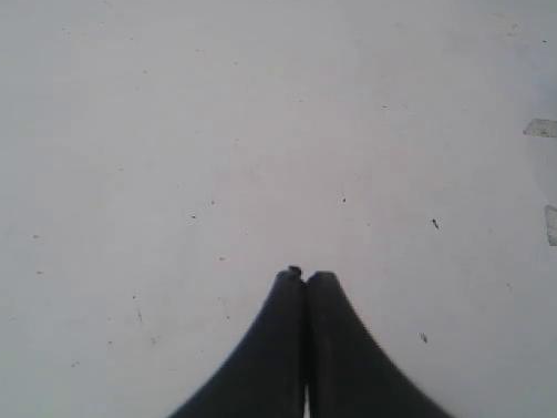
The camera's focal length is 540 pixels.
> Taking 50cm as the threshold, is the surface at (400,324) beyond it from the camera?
nope
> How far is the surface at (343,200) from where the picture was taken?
From the lens, the surface at (343,200) is about 33.1cm away.
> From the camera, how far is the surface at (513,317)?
Relative to the camera, the surface at (513,317) sits at a depth of 27.0cm.
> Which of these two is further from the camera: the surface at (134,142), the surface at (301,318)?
Seen from the camera, of the surface at (134,142) and the surface at (301,318) the further one is the surface at (134,142).
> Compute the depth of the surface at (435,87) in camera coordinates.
From where the picture was taken, the surface at (435,87) is about 41.3cm away.
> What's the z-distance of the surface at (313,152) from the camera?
The z-distance from the camera to the surface at (313,152) is 36.4cm.
